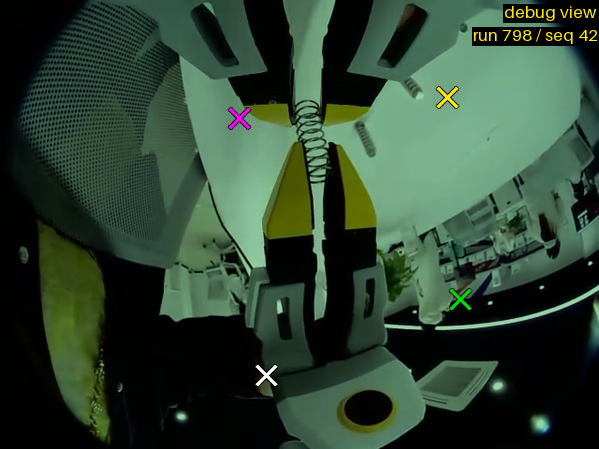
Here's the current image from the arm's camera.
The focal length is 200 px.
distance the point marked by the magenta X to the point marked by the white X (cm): 26
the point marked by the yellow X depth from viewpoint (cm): 20
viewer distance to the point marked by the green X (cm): 422
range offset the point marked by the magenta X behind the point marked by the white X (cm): 13
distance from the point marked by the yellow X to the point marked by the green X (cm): 661
